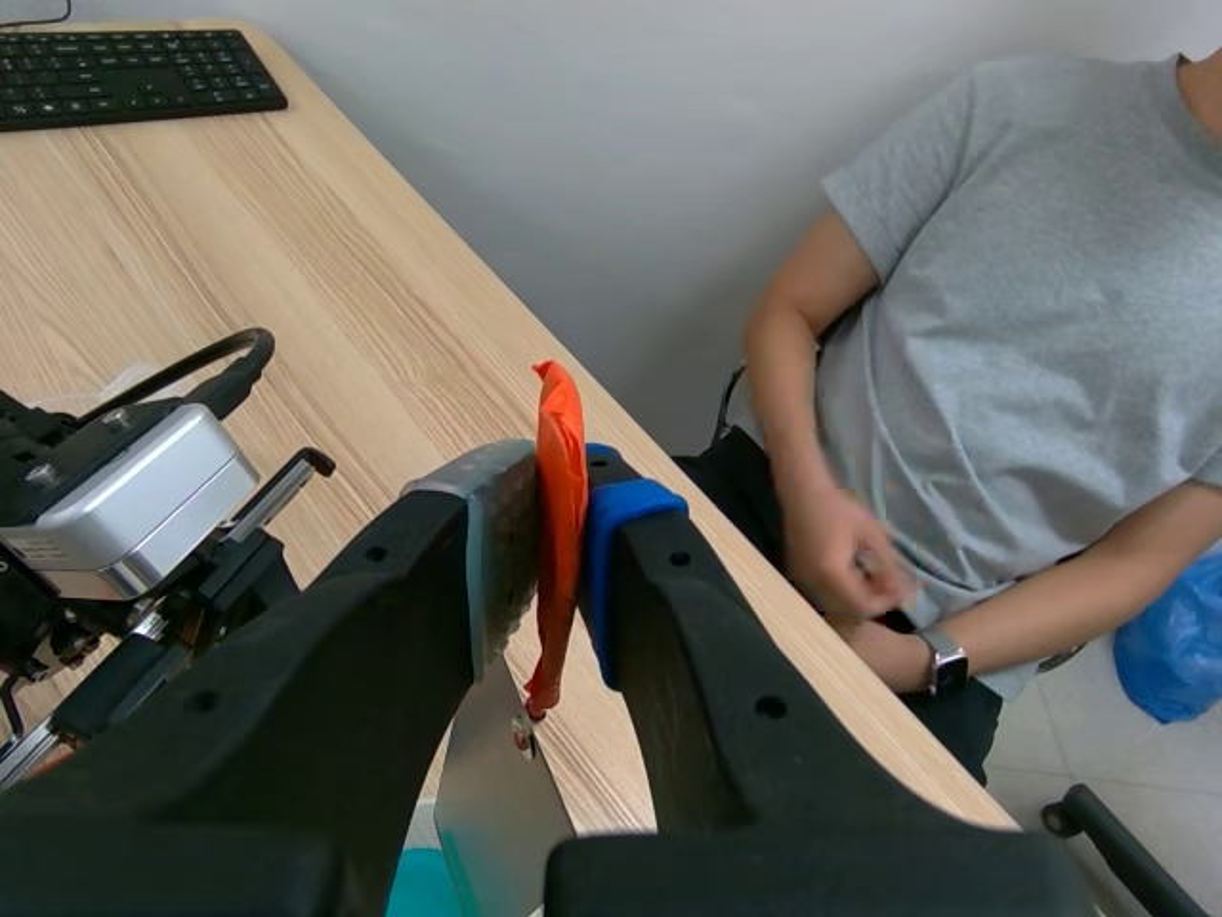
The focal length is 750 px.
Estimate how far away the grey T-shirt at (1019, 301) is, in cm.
72.0
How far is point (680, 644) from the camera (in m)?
0.08
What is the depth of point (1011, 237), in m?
0.68
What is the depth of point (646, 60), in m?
0.80
